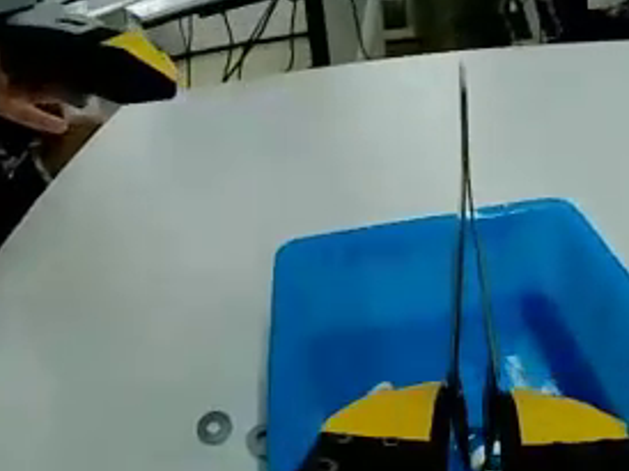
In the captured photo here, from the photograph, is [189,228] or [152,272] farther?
[189,228]

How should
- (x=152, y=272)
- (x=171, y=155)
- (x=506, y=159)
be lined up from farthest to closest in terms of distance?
(x=171, y=155) > (x=506, y=159) > (x=152, y=272)

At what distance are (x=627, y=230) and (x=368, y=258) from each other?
0.16m

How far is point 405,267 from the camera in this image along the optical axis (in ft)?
0.64

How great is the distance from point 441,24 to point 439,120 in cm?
249.3

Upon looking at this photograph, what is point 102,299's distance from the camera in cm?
27.7

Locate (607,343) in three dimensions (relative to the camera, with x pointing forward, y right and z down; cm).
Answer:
(14.8, 10.1, 4.2)

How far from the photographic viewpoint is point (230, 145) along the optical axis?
432 millimetres

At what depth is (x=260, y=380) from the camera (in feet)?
0.69

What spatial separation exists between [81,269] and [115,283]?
4.1cm

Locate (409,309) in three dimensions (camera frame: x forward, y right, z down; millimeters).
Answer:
(205, 40, 32)

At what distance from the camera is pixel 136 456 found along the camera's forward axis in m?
0.18

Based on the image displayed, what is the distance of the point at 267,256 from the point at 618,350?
19.5cm

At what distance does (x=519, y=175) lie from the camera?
30.2 centimetres

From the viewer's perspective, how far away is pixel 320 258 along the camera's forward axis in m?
0.19

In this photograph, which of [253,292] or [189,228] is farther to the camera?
[189,228]

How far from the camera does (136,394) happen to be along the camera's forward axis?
8.38 inches

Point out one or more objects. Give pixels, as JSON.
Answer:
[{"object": "tweezers", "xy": [462, 230]}]
